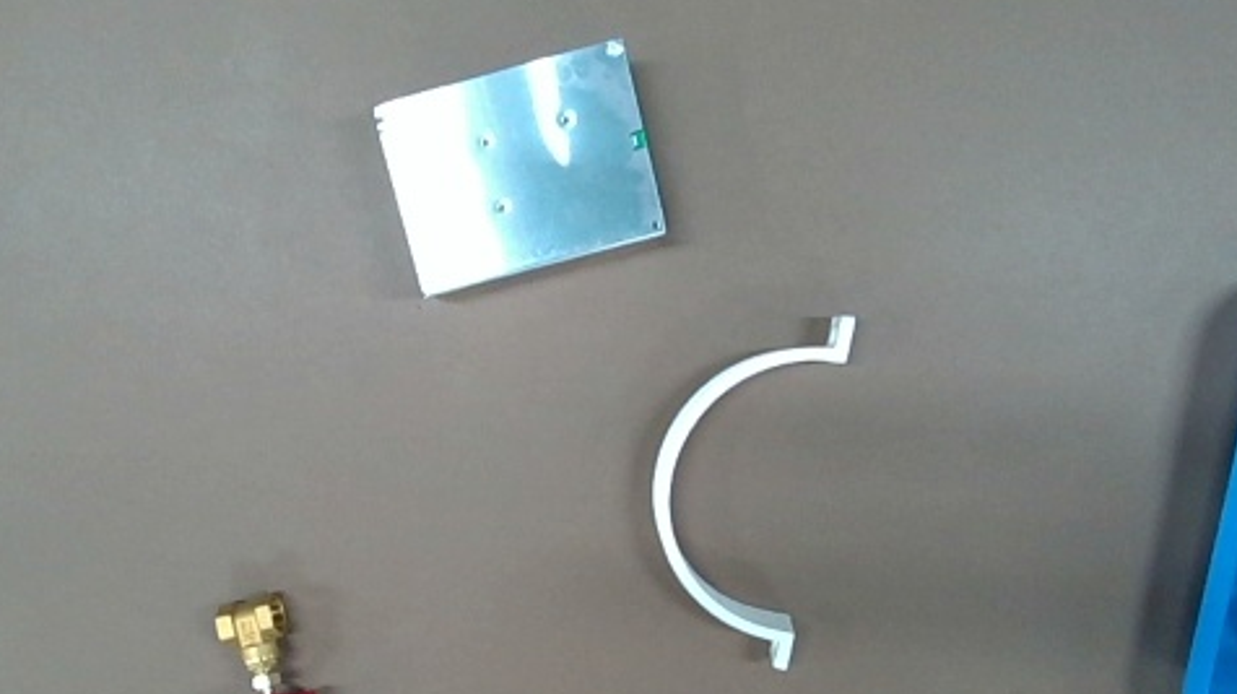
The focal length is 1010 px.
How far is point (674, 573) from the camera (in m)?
0.588
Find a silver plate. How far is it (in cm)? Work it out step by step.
Location: (526, 167)
Edges: (397, 202), (648, 135)
Apparent size = √((648 - 397)² + (202 - 135)²) = 260 px
Real size ≈ 13.2 cm
Distance = focal length · real size / apparent size = 1010 · 13.2 / 260 = 51.3 cm
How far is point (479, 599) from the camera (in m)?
0.596
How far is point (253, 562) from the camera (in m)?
0.597
